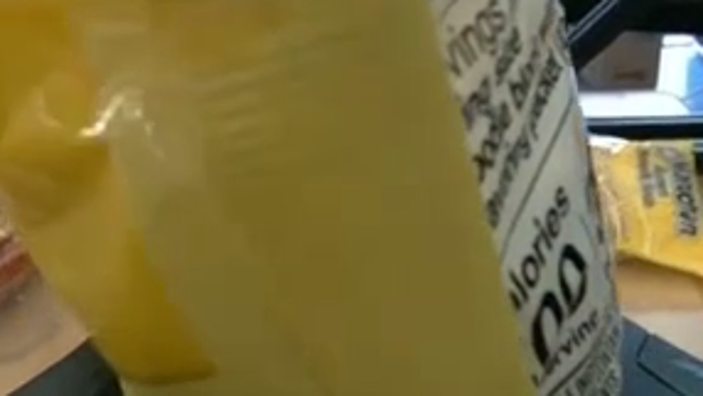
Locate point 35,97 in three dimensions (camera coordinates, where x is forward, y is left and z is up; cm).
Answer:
(4.9, 2.0, 0.6)

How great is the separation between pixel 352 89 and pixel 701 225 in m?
0.524

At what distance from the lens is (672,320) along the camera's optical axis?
471 millimetres

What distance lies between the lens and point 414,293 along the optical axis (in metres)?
0.054

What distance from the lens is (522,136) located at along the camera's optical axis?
6.3 centimetres

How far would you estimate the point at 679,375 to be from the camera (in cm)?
7.1

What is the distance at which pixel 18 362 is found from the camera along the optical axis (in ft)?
1.465

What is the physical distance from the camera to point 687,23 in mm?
890

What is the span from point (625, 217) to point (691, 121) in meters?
0.185

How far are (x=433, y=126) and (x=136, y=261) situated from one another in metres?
0.021

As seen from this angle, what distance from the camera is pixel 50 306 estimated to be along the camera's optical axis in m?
0.491

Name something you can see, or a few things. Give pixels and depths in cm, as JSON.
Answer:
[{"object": "yellow packet", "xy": [288, 94], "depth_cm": 4.8}]

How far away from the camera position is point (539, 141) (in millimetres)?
65

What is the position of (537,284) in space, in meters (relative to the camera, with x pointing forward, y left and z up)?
(0.066, -0.014, -0.007)
